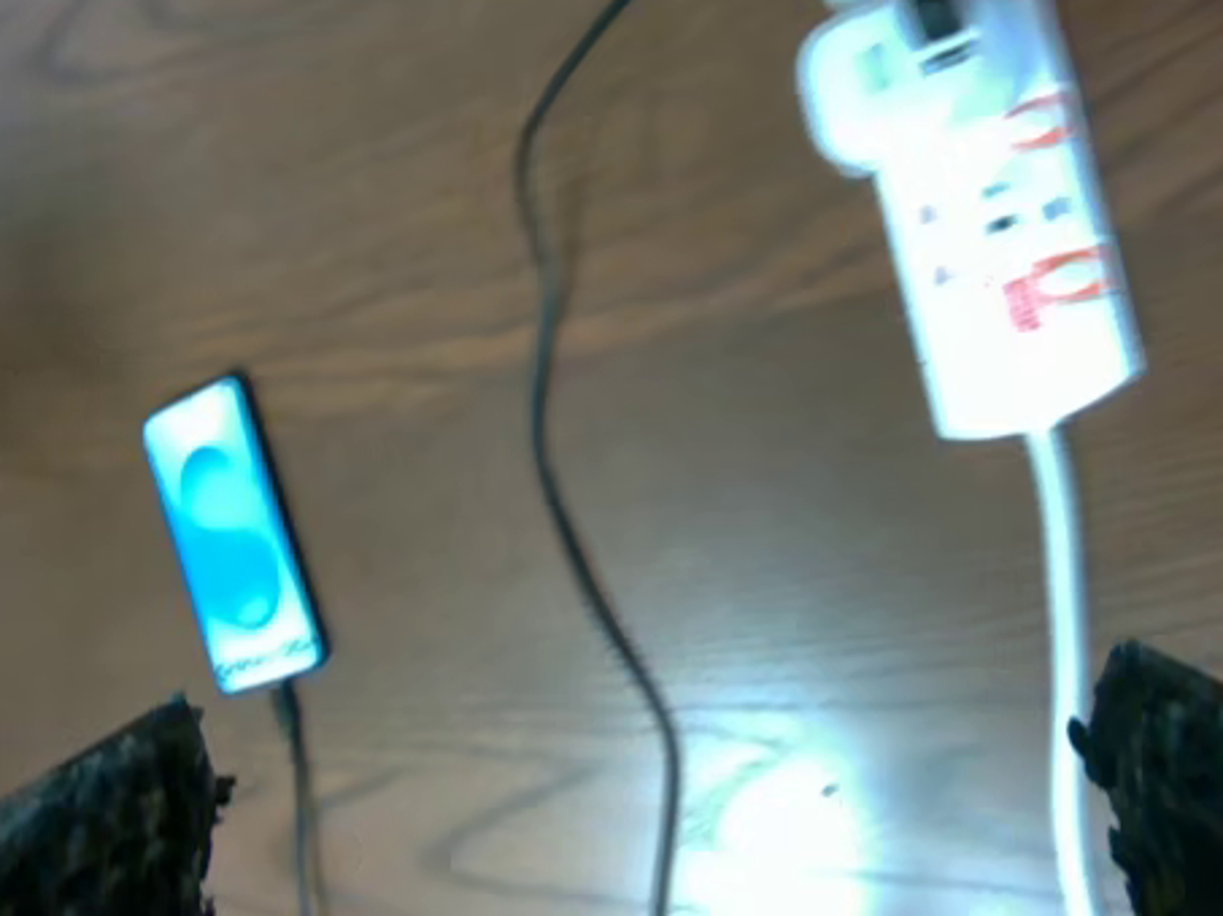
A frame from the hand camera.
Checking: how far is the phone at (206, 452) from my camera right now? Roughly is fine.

0.46 m

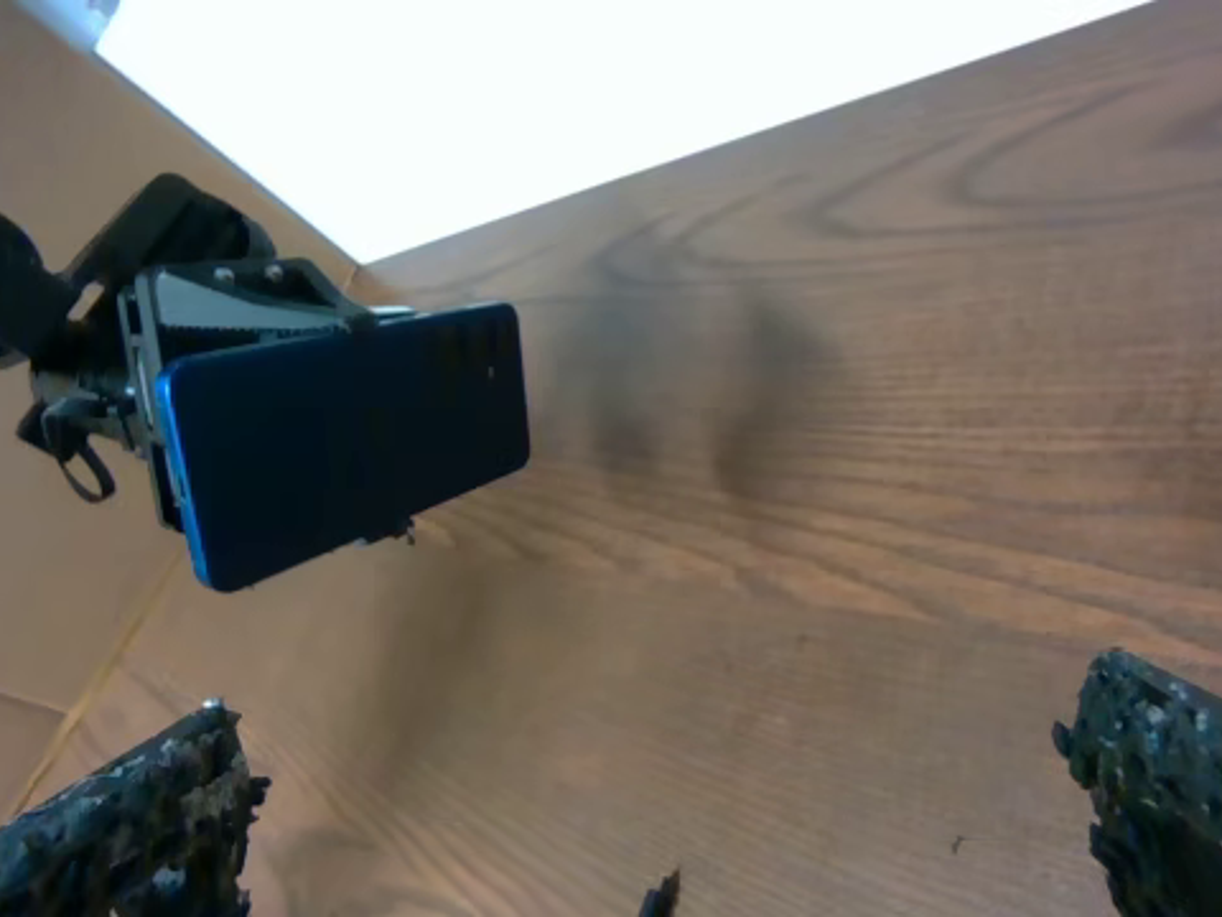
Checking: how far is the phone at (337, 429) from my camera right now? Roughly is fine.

0.27 m

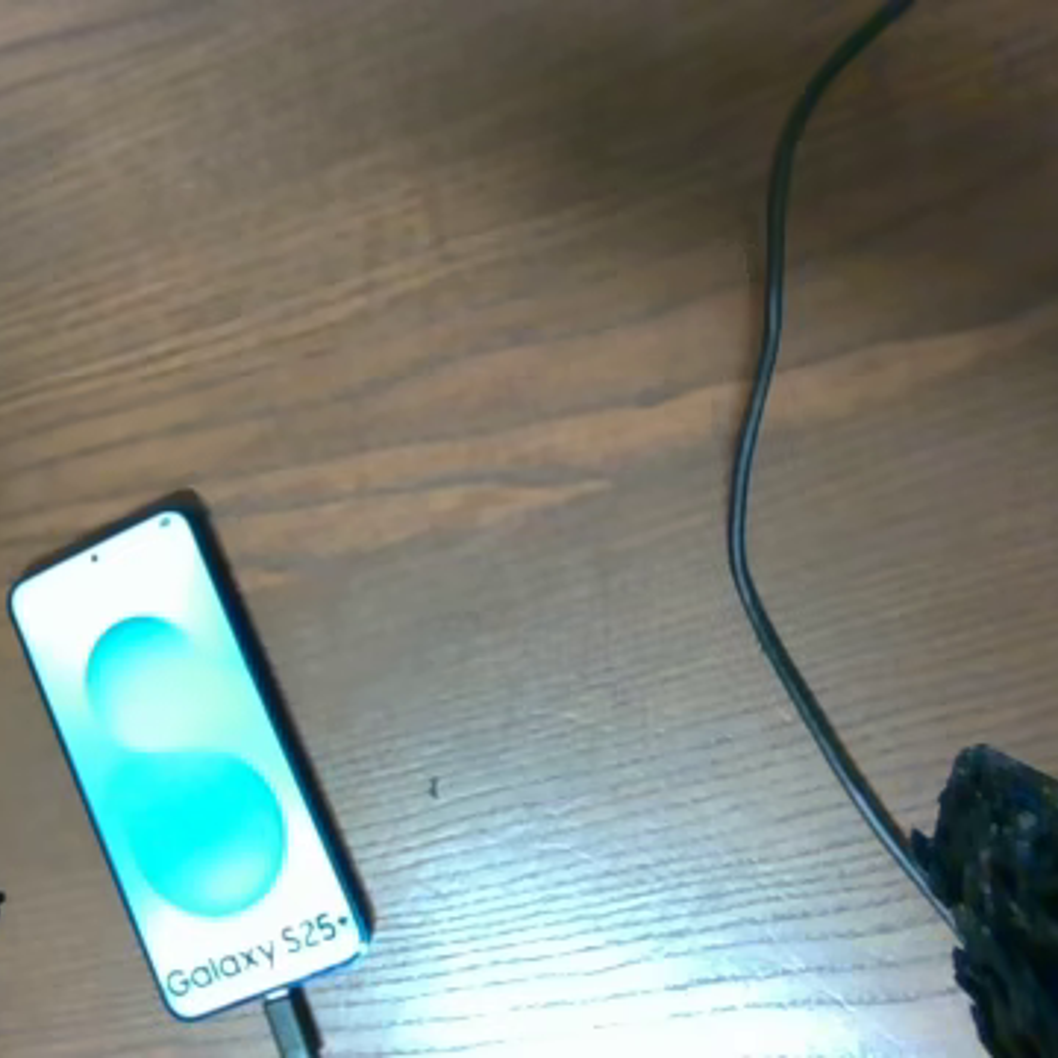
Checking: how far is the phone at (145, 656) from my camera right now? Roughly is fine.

0.32 m

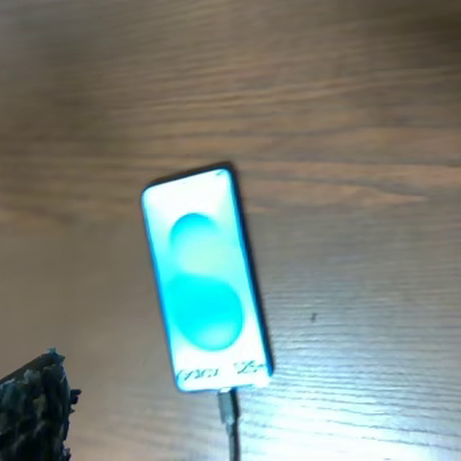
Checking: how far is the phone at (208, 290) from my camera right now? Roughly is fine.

0.31 m

